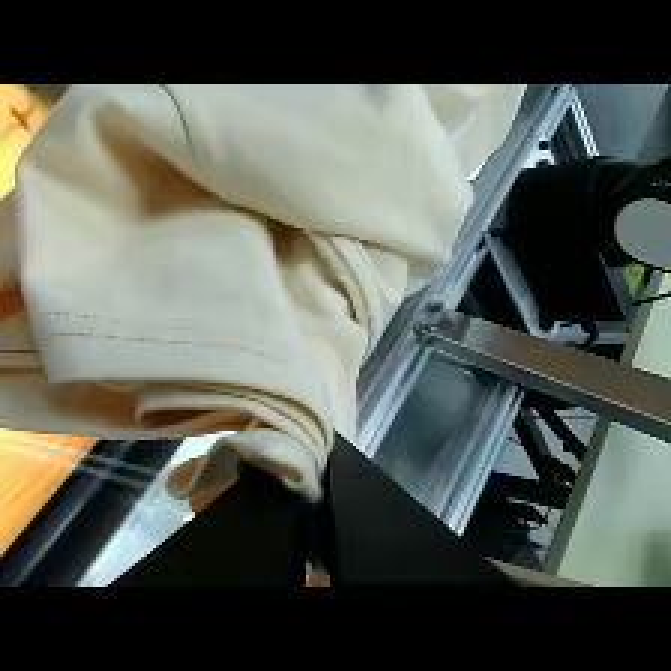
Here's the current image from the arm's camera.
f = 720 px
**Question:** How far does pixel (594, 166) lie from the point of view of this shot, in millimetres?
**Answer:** Somewhere near 587 mm.

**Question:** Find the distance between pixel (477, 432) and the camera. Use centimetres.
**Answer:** About 60.2 cm.

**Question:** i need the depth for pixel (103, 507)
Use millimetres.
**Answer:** Maybe 353 mm.

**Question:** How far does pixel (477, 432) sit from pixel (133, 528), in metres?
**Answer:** About 0.330 m.

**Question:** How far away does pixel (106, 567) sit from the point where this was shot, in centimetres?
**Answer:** It's roughly 35.5 cm from the lens.

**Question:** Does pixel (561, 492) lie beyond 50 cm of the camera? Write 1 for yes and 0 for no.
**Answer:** 1

